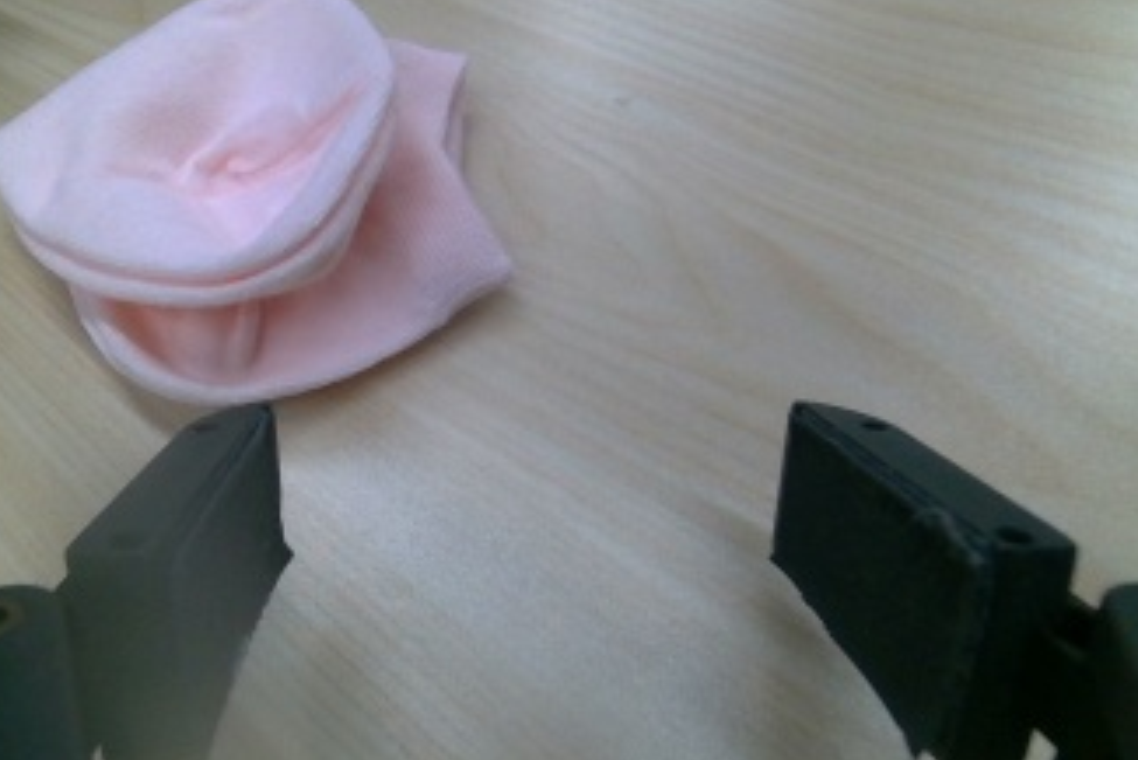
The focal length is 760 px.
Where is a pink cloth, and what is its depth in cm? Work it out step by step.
Location: (225, 180)
Edge pixels: (79, 312), (462, 72)
Size in the image = sqrt((462 - 79)**2 + (312 - 72)**2) = 452 px
Actual size ~ 9.4 cm
Depth = focal length * actual size / size in the image = 760 * 9.4 / 452 = 15.8 cm
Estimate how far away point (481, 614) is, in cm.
11.4
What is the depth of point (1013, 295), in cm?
13.4
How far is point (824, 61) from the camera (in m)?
0.172
